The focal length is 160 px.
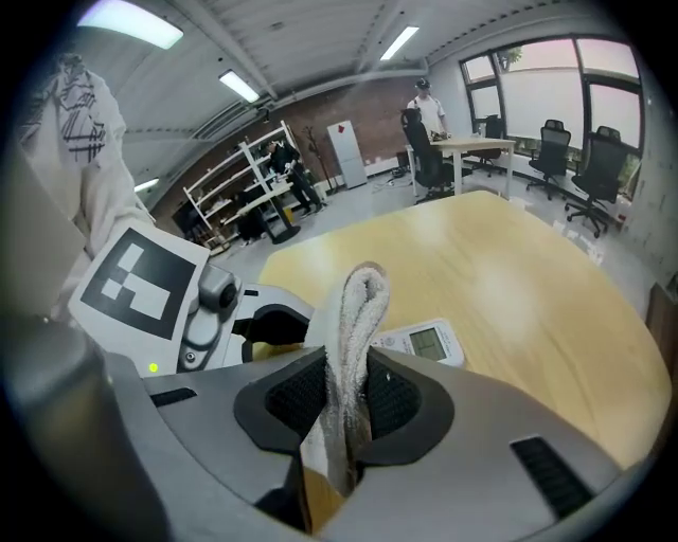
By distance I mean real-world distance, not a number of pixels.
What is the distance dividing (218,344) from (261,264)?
2469 mm

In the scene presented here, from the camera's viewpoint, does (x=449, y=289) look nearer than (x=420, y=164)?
Yes

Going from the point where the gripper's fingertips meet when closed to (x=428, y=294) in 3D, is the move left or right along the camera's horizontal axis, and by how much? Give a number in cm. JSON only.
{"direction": "right", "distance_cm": 10.8}

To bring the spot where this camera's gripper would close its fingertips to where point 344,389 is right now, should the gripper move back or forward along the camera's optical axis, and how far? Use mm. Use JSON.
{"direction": "back", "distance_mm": 26}

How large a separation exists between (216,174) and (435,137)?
4.733 meters

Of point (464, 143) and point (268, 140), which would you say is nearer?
point (464, 143)

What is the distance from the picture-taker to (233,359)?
93 millimetres

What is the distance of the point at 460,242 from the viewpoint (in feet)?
0.745

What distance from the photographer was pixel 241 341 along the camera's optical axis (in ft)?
0.336

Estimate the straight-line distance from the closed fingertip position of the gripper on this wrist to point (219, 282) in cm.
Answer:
9.3

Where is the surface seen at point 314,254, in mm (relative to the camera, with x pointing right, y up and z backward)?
(-67, 33, -324)

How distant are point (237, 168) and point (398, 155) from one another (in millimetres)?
4217

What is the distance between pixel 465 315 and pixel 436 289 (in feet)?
0.157

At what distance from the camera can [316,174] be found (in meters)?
3.632

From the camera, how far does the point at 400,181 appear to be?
9.842 feet

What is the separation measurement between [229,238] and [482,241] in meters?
5.144

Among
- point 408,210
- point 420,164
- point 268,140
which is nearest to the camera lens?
point 408,210

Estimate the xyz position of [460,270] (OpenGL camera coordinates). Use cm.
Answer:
(15.6, 0.0, -19.2)

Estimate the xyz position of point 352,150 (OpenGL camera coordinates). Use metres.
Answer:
(0.132, 2.707, -3.105)

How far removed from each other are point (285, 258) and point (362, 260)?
18.5cm

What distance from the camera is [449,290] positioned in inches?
6.97

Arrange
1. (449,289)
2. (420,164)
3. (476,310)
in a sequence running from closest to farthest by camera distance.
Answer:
(476,310) → (449,289) → (420,164)

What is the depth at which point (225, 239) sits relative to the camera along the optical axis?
381.0cm

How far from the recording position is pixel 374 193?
9.590 feet

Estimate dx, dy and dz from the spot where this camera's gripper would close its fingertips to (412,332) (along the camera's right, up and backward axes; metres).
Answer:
(0.068, -0.005, -0.030)

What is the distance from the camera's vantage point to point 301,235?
247.3cm

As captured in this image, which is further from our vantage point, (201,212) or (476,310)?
(201,212)
